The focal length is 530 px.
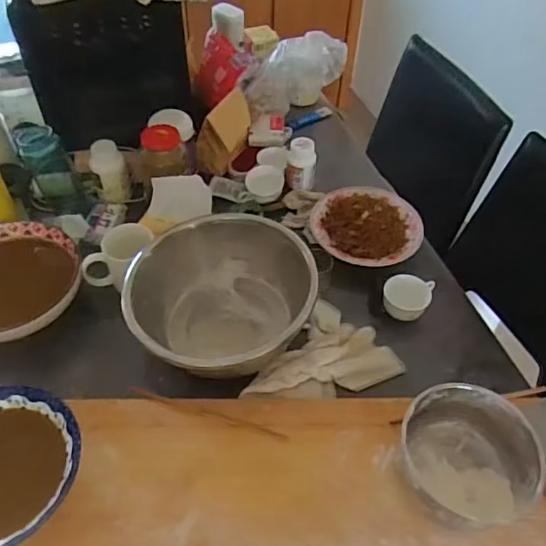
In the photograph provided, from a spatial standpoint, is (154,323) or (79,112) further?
(79,112)

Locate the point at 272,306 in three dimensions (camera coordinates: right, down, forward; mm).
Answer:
(-1, 52, 832)

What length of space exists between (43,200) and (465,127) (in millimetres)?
809

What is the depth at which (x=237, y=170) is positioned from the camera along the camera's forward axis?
41.77 inches

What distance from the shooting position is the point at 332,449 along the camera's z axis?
666mm

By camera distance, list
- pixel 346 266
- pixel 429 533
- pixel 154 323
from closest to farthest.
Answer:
pixel 429 533
pixel 154 323
pixel 346 266

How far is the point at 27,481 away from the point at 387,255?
72.3 cm

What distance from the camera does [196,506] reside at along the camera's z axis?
624mm

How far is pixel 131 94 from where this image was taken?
971mm

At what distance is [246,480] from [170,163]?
51.0cm

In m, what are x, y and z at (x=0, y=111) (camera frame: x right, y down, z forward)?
(-0.547, -0.324, 1.072)

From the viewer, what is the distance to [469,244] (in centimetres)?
106.9

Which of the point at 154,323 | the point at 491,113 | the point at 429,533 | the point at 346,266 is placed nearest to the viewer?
the point at 429,533

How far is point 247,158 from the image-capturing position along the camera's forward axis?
107.5 centimetres

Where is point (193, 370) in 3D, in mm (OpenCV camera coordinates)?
(-107, 131, 715)

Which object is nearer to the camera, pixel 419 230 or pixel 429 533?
pixel 429 533

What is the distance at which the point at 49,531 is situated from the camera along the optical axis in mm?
602

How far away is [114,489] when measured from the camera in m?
0.634

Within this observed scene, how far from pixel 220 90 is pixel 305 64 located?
18.2cm

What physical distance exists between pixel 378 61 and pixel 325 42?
1244 mm

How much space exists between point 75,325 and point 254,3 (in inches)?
63.48

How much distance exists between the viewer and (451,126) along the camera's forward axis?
1.059 metres
